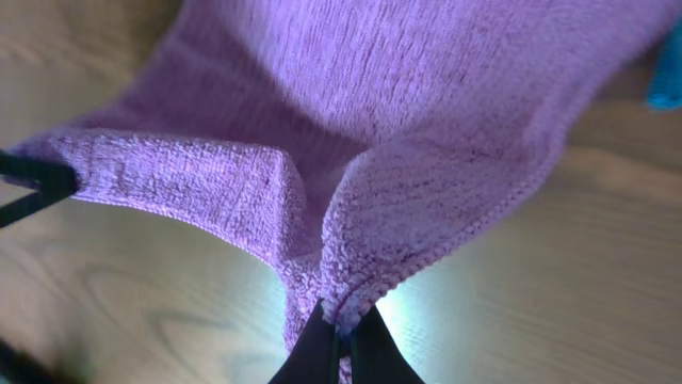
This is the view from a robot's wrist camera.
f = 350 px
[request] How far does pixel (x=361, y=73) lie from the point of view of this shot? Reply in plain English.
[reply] It's roughly 21.1 centimetres from the lens.
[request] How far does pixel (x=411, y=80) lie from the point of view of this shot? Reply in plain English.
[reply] It's roughly 20.0 centimetres from the lens.
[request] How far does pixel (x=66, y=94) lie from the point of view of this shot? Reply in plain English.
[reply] It's roughly 34.4 centimetres from the lens.
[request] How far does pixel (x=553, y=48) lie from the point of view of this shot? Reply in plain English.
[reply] It's roughly 17.2 centimetres from the lens.
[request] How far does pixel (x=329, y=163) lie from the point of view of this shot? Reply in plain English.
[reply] It's roughly 22.1 centimetres from the lens.
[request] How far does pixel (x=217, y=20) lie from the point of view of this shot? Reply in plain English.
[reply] It's roughly 25.2 centimetres from the lens.
